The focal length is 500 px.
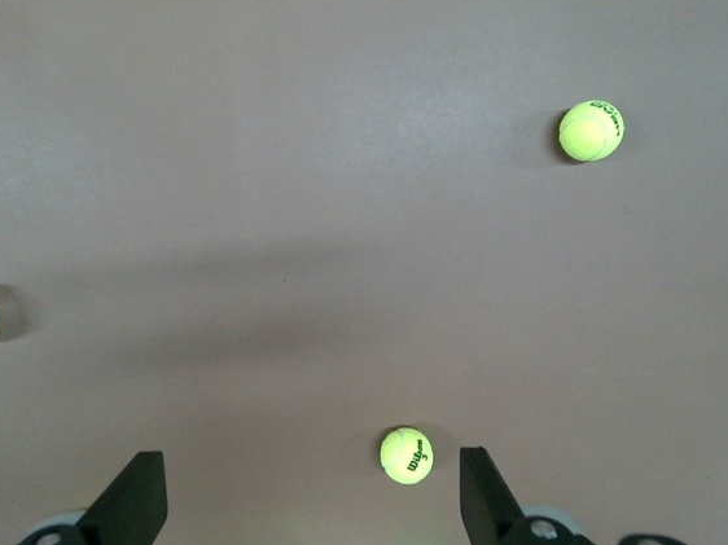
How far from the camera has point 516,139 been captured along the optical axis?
61.1 centimetres

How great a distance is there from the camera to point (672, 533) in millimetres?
727

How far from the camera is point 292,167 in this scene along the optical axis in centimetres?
61.1

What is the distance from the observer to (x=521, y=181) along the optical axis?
62.1cm

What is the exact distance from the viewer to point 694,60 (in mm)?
597

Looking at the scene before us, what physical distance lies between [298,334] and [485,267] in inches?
10.04

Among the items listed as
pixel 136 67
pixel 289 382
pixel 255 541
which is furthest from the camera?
pixel 255 541

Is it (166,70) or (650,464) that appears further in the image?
(650,464)

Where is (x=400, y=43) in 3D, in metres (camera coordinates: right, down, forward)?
(0.043, -0.268, 0.585)

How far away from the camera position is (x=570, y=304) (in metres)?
0.655

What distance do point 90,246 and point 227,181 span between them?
19.8 centimetres

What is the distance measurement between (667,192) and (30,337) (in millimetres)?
841

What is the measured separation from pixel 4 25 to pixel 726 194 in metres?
0.893

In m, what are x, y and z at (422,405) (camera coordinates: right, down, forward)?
(0.079, 0.180, 0.679)

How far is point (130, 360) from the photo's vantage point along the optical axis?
657 mm

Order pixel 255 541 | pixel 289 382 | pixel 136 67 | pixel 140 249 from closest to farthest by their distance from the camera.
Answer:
pixel 136 67 < pixel 140 249 < pixel 289 382 < pixel 255 541

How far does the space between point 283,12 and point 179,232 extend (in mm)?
291

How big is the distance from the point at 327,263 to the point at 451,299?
166 millimetres

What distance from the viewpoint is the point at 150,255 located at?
629mm

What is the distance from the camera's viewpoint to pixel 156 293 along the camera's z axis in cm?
63.9

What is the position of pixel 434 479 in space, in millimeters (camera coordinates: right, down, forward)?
(98, 290, 702)

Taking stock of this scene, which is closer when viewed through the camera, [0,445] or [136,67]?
[136,67]
